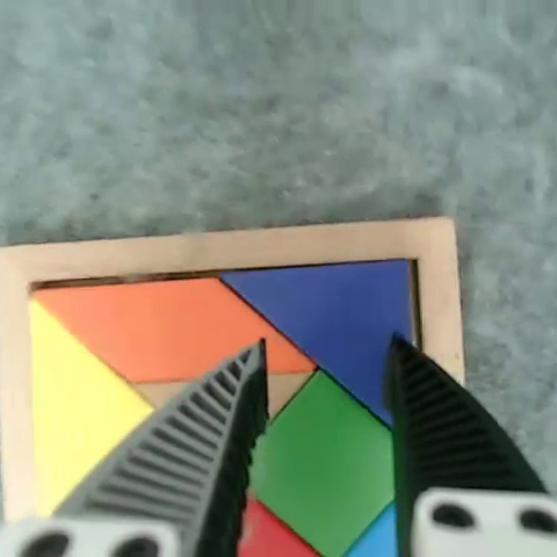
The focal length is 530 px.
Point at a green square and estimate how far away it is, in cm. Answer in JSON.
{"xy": [324, 447], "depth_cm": 13.3}
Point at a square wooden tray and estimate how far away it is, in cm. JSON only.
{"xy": [226, 240], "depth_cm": 13.6}
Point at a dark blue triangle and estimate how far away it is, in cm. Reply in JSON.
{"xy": [332, 303], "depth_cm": 13.4}
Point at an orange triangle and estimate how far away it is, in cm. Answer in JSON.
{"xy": [157, 325], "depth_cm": 13.4}
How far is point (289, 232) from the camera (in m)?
0.136
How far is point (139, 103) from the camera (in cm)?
14.4
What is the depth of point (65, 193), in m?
0.146
